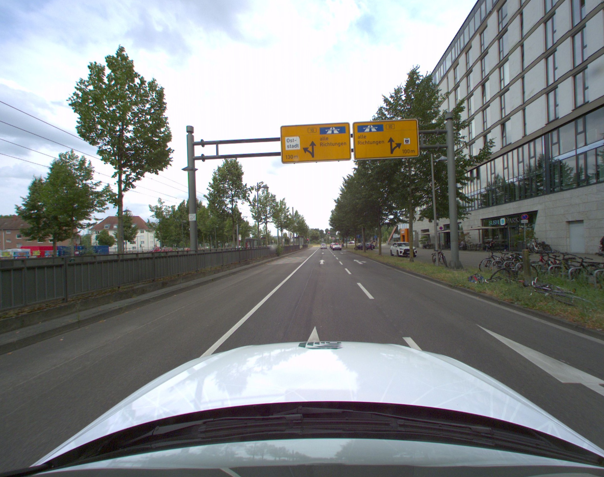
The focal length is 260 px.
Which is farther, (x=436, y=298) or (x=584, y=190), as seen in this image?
(x=584, y=190)

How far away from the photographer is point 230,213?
17488mm

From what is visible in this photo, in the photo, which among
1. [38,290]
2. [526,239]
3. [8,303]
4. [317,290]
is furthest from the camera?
[526,239]

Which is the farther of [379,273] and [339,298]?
[379,273]

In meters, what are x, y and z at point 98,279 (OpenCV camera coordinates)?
(-4.89, 0.98, 6.61)

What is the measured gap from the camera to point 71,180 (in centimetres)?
1843

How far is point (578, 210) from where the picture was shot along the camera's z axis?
18166 mm

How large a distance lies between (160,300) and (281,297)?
3476 millimetres

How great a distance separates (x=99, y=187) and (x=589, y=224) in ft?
114

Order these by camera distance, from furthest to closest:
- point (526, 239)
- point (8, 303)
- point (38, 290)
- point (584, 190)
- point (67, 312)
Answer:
point (526, 239)
point (584, 190)
point (67, 312)
point (38, 290)
point (8, 303)

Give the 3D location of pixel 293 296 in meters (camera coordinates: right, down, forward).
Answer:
(-0.24, 1.64, 7.53)

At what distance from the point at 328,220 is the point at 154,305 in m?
59.9

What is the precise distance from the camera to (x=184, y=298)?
26.0ft

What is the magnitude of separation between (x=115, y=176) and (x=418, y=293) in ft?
31.0

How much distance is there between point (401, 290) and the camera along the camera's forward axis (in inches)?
322

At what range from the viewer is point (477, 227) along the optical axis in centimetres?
2793

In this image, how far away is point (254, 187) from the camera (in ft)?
58.6

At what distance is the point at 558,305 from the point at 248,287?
842 cm

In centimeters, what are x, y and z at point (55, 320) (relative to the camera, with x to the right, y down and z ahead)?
(-470, 155, 527)

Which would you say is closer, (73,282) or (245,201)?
(73,282)

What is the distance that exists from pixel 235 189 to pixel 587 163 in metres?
24.9

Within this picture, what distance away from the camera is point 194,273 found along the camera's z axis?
36.4ft

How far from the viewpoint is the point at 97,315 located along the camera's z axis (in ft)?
18.7
